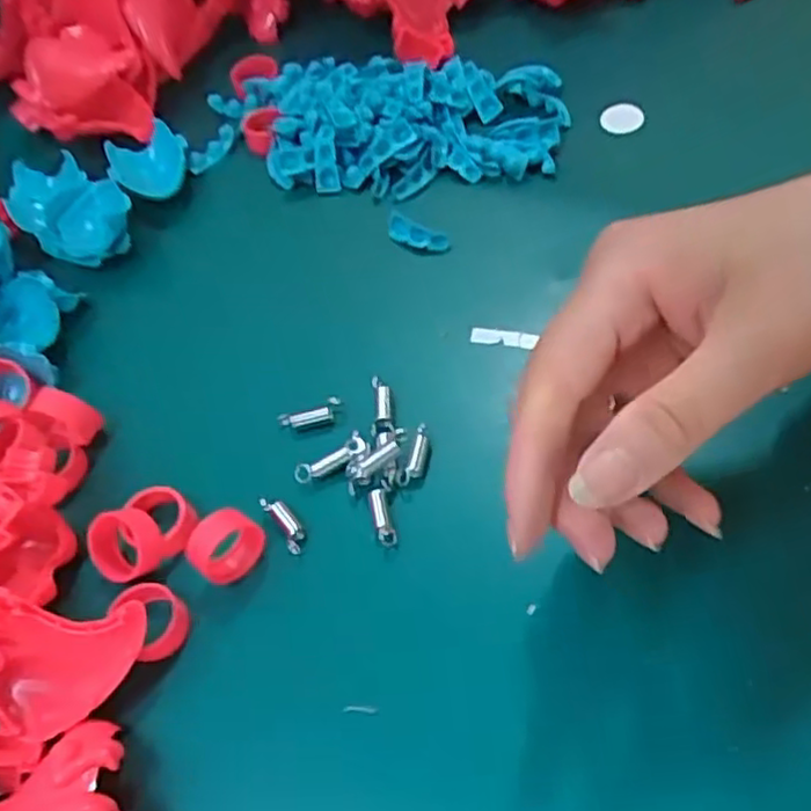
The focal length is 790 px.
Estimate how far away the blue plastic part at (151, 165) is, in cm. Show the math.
Edge pixels: (104, 149), (188, 149)
Actual span ≈ 4.1 cm
Span in the image = 188 - 104 = 84 px
Distance = focal length · actual span / span in the image = 790 · 4.1 / 84 = 38.6 cm
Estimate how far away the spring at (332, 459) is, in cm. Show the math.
Edge pixels: (297, 481), (366, 441)
Actual span ≈ 3.0 cm
Span in the image = √((366 - 297)² + (481 - 441)²) = 80 px
Distance = focal length · actual span / span in the image = 790 · 3.0 / 80 = 29.6 cm
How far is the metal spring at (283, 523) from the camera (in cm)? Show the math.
Edge pixels: (262, 498), (299, 554)
Actual span ≈ 2.5 cm
Span in the image = √((299 - 262)² + (554 - 498)²) = 67 px
Distance = focal length · actual span / span in the image = 790 · 2.5 / 67 = 29.5 cm
